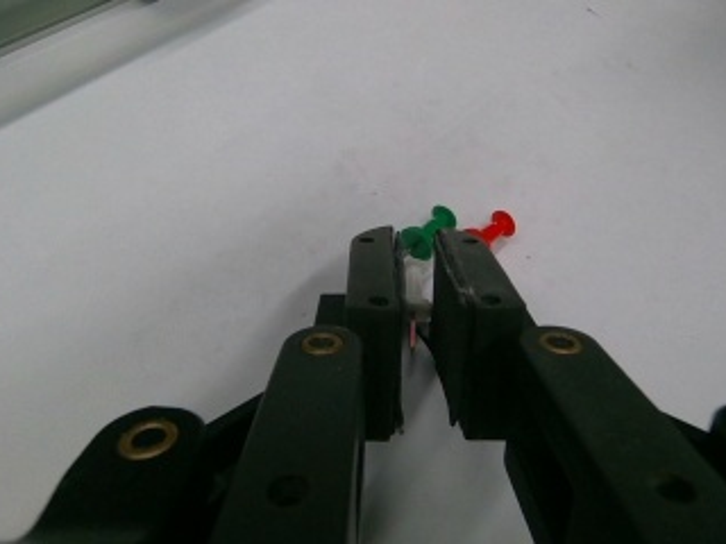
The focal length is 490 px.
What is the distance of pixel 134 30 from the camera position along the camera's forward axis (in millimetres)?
142

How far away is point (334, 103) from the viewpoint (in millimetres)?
140

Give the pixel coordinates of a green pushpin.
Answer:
(429, 230)

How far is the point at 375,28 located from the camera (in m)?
0.16

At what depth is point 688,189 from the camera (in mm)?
144

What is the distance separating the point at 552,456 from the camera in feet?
0.21

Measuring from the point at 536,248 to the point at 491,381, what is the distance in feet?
0.20

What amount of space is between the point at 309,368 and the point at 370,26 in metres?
0.13

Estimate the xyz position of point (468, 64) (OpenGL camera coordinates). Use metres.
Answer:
(0.034, 0.066, -0.155)

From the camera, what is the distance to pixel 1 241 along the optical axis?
110 millimetres

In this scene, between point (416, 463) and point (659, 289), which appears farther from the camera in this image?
point (659, 289)

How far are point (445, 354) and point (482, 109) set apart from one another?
90 millimetres

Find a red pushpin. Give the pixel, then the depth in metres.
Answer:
(493, 227), 0.123 metres

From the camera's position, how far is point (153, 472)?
0.180 ft

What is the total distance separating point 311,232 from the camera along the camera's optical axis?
0.12 m

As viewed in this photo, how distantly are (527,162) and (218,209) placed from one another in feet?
0.28

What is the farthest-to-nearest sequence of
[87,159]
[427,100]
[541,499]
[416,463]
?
[427,100] → [87,159] → [416,463] → [541,499]

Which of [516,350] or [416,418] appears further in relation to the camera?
[416,418]

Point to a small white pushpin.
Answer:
(420, 279)

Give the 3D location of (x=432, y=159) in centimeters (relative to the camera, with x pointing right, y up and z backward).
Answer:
(1.9, 3.1, -13.6)
